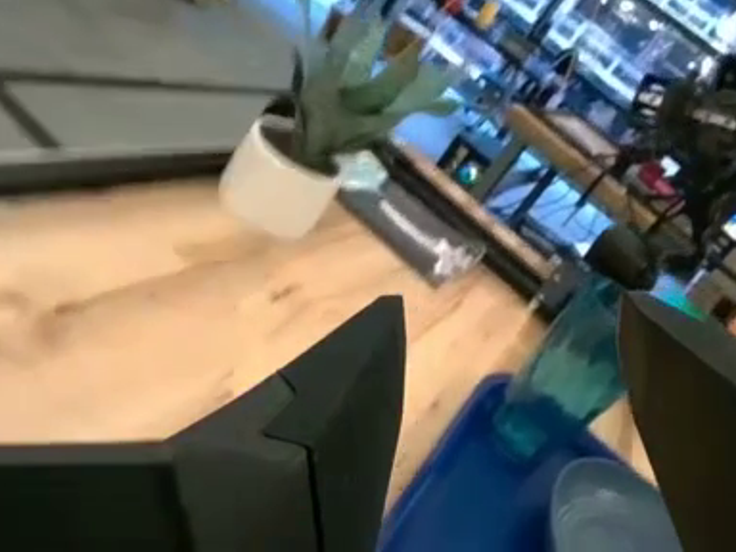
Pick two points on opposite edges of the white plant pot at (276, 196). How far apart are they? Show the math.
Physical span ≈ 9.5 cm
Edges: (232, 155), (320, 213)
Apparent span = √((320 - 232)² + (213 - 155)²) = 105 px
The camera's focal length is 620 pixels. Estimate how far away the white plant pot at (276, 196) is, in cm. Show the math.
Depth = focal length · physical span / apparent span = 620 · 9.5 / 105 = 56.1 cm
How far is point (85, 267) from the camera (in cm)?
41.3
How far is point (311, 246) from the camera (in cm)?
60.8
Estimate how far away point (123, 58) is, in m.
2.71
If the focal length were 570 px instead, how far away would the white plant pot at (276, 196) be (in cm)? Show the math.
Depth = focal length · physical span / apparent span = 570 · 9.5 / 105 = 51.6 cm
